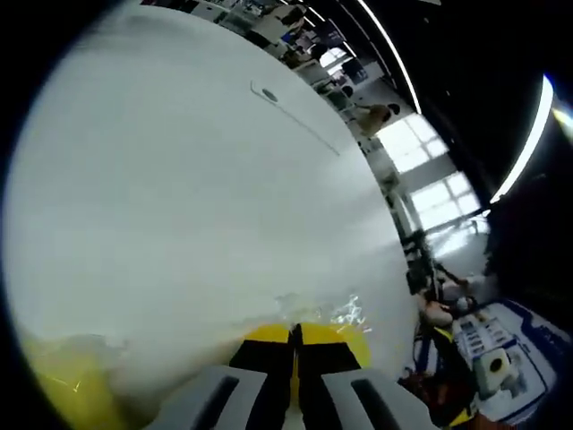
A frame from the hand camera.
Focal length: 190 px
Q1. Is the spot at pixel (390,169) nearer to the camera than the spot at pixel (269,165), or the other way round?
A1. the spot at pixel (269,165)

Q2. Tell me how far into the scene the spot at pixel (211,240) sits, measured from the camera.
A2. 12.0cm

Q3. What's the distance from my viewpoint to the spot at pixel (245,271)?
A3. 13.2cm

